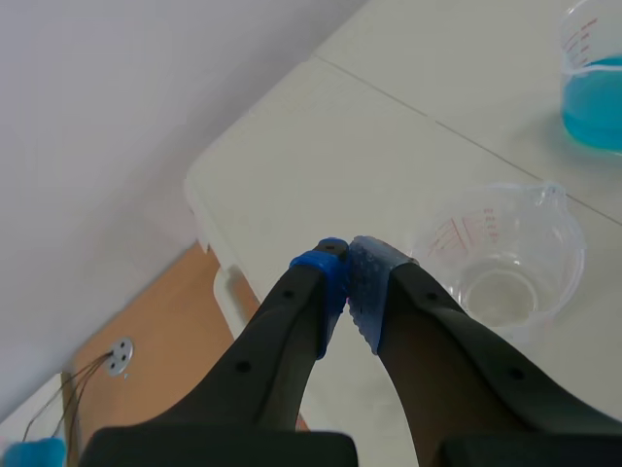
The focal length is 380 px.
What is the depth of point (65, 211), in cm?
64.3
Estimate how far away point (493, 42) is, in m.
0.406
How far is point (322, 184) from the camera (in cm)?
41.9
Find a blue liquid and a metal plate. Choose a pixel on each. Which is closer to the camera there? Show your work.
Blue liquid: pixel (593, 94), depth: about 26.3 cm
Metal plate: pixel (121, 349), depth: about 75.5 cm
Depths: 26.3 < 75.5
Closer: blue liquid
